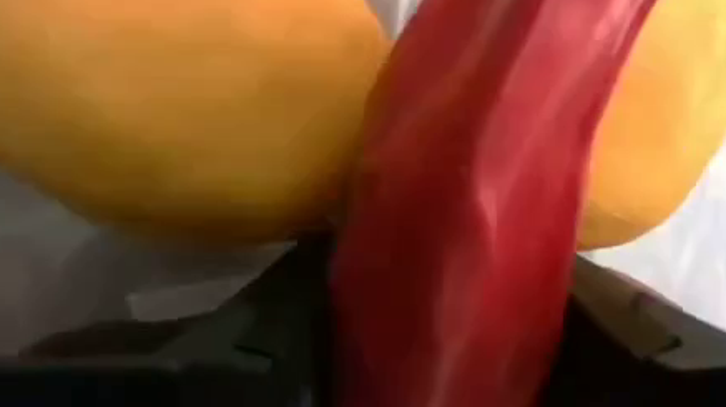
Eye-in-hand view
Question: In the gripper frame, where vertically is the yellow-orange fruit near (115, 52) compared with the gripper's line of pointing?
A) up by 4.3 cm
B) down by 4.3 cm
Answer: A)

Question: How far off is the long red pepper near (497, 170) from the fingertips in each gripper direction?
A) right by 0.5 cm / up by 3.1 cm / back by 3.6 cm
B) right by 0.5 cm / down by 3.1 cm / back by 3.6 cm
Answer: A)

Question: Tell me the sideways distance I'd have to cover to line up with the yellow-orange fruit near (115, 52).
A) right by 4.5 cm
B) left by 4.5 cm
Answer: B)

